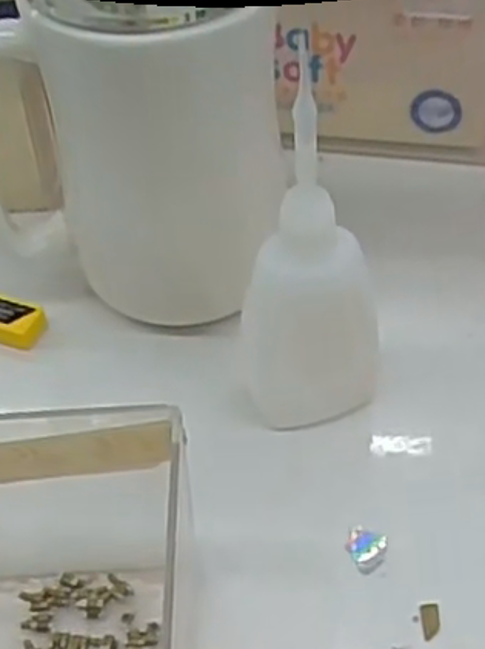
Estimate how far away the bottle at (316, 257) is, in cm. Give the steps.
Opposite edges: (306, 31), (303, 427)
Actual size: about 11.6 cm
Size in the image = sqrt((306 - 303)^2 + (427 - 31)^2) = 396 px
Focal length: about 970 px
Distance from the camera = focal length * actual size / size in the image = 970 * 11.6 / 396 = 28.4 cm
